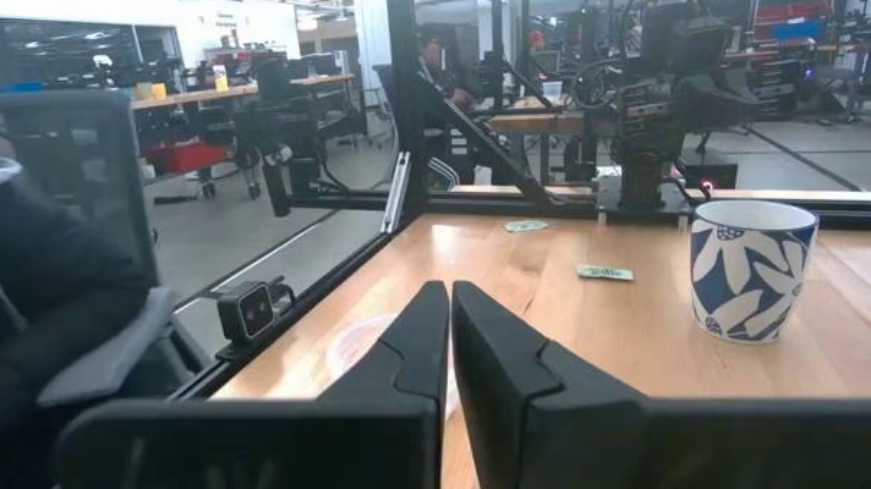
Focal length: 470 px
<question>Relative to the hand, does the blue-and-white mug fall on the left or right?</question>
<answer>right</answer>
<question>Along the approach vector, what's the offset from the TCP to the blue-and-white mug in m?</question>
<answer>0.237</answer>
